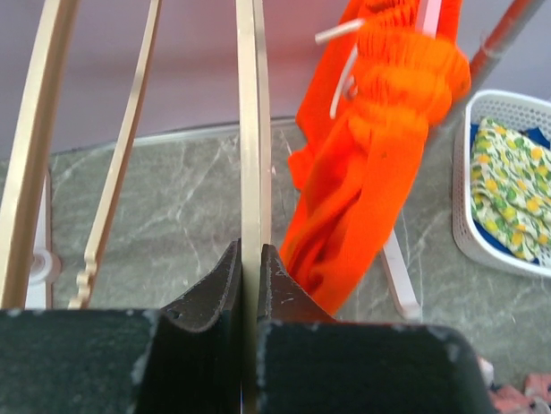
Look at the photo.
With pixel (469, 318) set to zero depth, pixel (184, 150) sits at 9.1 centimeters.
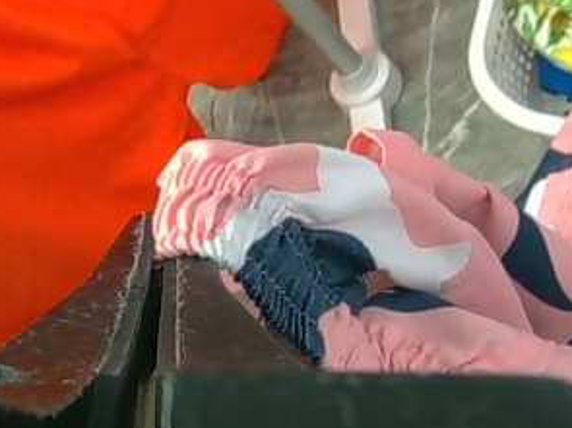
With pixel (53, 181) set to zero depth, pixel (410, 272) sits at -34.9 centimeters.
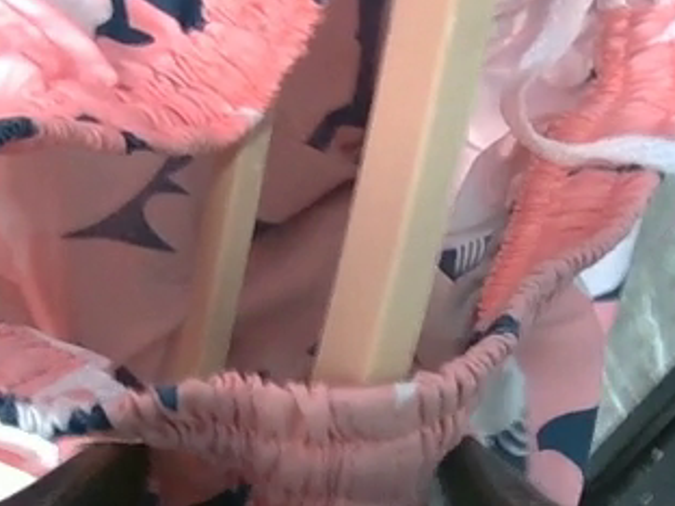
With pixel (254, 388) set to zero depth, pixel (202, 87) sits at 4.0 centimeters.
